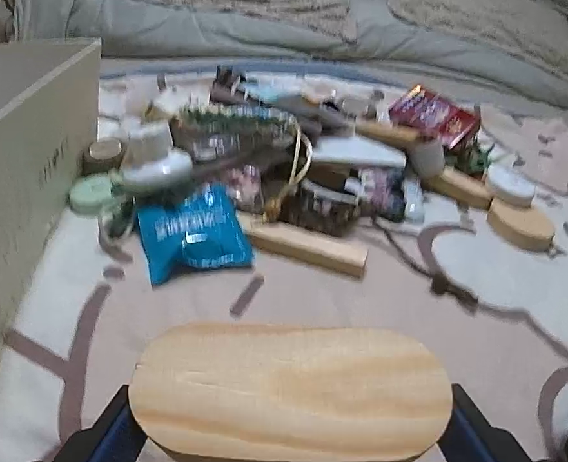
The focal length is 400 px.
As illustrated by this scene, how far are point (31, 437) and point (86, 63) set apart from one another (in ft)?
0.892

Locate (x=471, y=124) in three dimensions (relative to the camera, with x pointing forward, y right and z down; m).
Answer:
(0.372, 0.194, -0.117)

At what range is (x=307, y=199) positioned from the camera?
0.865ft

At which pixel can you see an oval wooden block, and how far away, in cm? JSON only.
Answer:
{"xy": [291, 400], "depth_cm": 8.9}

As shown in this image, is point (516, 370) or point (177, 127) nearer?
point (516, 370)

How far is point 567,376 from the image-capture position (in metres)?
0.189

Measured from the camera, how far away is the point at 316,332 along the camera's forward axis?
4.08 inches

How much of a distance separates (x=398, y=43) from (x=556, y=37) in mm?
516

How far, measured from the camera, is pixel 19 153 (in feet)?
0.605

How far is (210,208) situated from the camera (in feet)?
0.841

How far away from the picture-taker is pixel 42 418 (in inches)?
5.62

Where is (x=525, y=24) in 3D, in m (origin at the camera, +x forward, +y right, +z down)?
(0.801, 0.624, -0.572)

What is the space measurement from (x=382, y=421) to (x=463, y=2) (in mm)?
1028

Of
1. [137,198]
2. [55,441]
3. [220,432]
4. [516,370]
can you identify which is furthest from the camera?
[137,198]

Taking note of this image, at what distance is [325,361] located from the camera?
9.7cm

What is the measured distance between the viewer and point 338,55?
0.771 meters

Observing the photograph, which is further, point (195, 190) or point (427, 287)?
point (195, 190)

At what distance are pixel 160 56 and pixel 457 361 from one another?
0.734m
